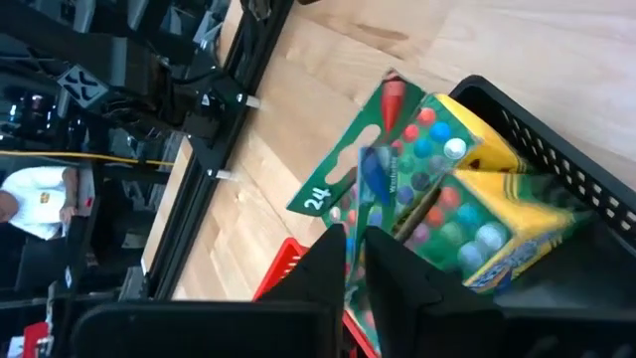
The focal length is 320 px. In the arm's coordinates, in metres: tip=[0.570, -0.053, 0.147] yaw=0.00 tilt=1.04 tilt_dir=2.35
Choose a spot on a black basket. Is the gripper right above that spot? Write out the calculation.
Black basket: pixel (556, 158)
Spot straight below the gripper: (500, 256)
Gap right in the picture ≈ 0.047 m
Gap up in the picture ≈ 0.034 m
Picture right, in the arm's axes = (cos(yaw), sin(yaw)) = (cos(0.00), sin(0.00)) = (1.000, 0.000)
Picture up, in the arm's axes = (-sin(yaw), cos(yaw)) = (0.000, 1.000)
Move = gap right × picture right + gap up × picture up = 0.047 × (1.000, 0.000) + 0.034 × (0.000, 1.000) = (0.047, 0.034) m
Target = tip + move = (0.570, -0.053) + (0.047, 0.034) = (0.617, -0.019) m
Distance to move = √(0.047² + 0.034²) = 0.058 m
Lined up (within 0.02 m)? 0.058 ≥ 0.02, so no
